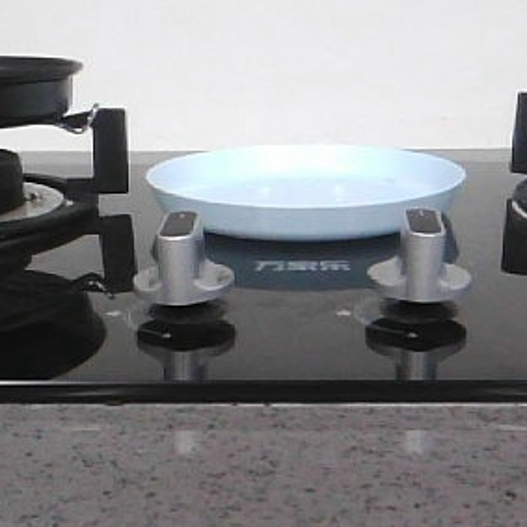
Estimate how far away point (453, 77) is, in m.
0.76
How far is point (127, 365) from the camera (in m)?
0.87
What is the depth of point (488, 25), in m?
0.75
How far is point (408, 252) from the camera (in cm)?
34.2
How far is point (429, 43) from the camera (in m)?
0.75
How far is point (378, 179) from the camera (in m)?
0.59
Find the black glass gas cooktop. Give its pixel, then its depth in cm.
(300, 323), 84.9 cm
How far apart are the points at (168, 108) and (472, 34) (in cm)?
25.8
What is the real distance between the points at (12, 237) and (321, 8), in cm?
39.5
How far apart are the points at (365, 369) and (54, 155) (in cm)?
33.9
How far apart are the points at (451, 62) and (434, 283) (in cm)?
47.7
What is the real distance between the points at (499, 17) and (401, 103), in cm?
10.2
